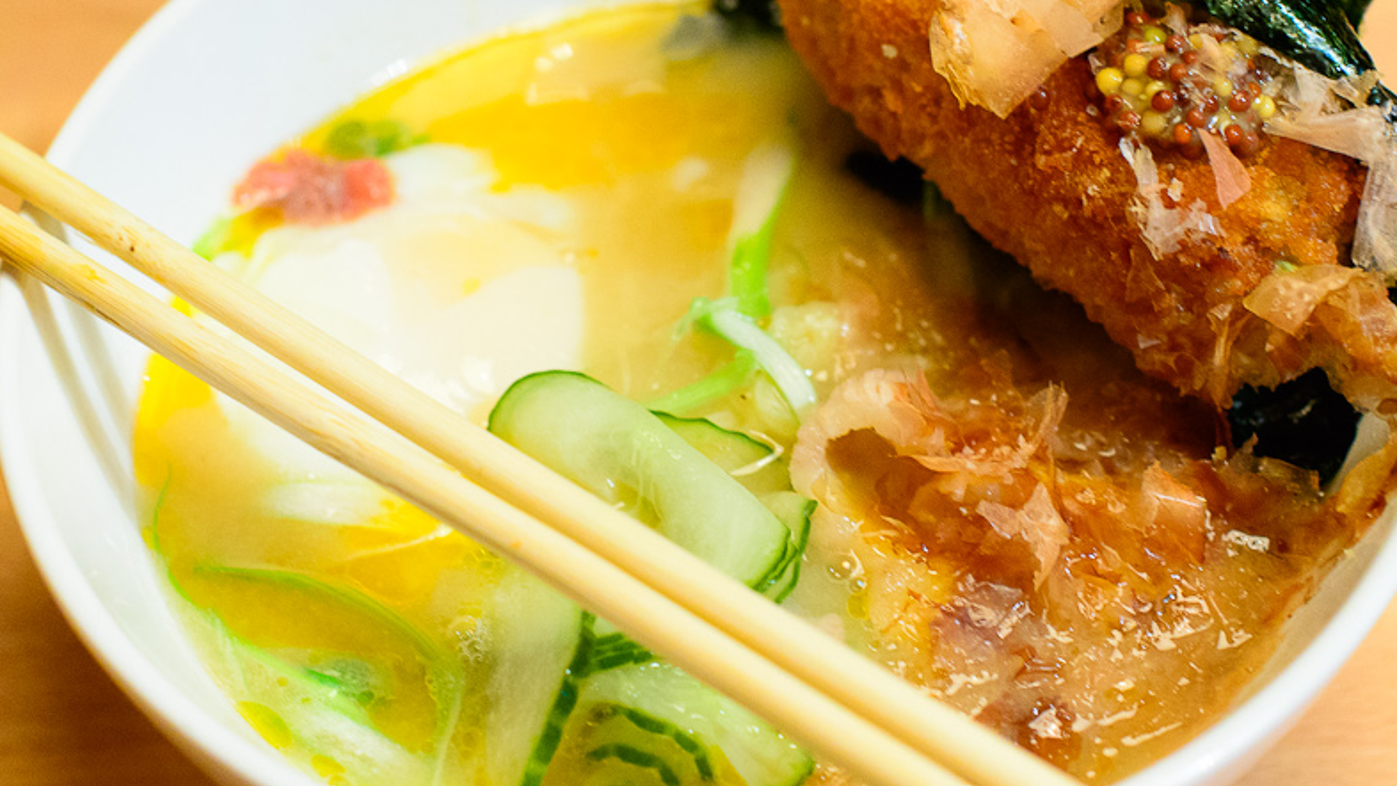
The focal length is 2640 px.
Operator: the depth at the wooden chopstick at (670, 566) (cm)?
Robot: 26.4 cm
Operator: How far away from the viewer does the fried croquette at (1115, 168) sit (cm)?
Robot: 30.3 cm
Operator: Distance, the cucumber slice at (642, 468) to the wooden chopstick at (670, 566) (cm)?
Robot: 3.6 cm
